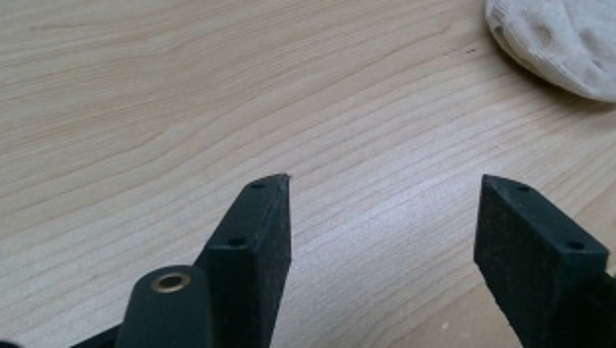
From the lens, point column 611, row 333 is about 2.4 inches away.
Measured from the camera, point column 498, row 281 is 3.5 inches away.
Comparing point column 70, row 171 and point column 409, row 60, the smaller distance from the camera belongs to point column 70, row 171.
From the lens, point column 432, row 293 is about 5.7 inches away.
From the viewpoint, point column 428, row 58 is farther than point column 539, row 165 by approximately 1.6 inches.
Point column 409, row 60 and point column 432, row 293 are 4.8 inches apart.
